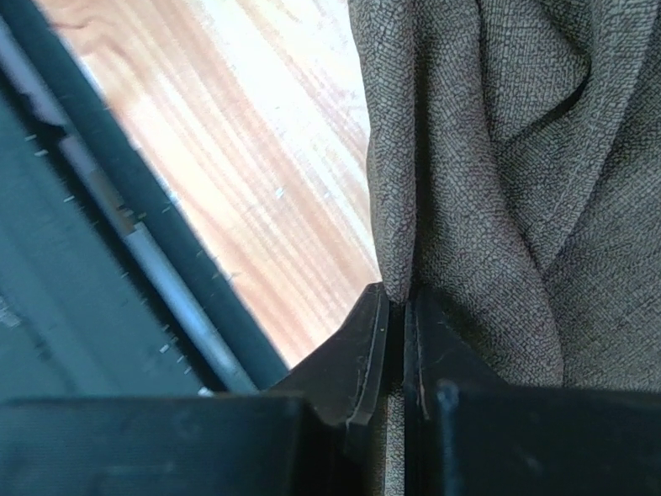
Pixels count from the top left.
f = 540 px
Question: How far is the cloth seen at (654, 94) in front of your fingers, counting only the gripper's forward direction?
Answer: 1.0 in along the approach axis.

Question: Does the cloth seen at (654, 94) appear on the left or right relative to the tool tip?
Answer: Easy: right.

